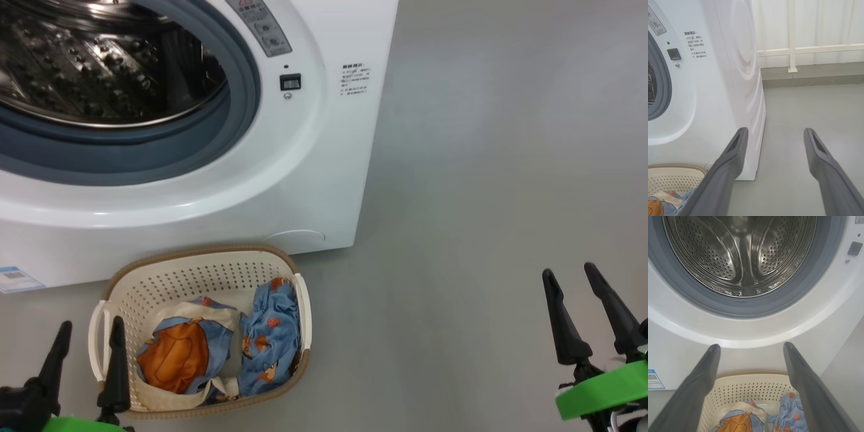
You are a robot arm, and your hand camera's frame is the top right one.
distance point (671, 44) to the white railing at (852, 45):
118.4 cm
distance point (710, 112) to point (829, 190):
35.6 cm
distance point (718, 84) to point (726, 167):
28.6 cm
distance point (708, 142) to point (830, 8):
114.3 cm
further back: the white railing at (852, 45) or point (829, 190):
The white railing at (852, 45)
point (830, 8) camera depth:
100.8 cm
